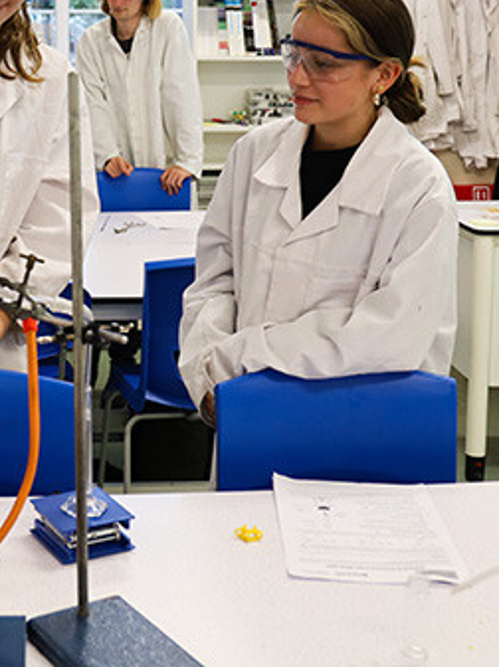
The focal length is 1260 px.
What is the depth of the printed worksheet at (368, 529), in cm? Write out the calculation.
Endpoints: (279, 529), (453, 540)
Actual span ≈ 22.0 cm
Apparent span = √((453 - 279)² + (540 - 529)²) = 174 px
Depth = focal length × actual span / apparent span = 1260 × 22.0 / 174 = 159.3 cm
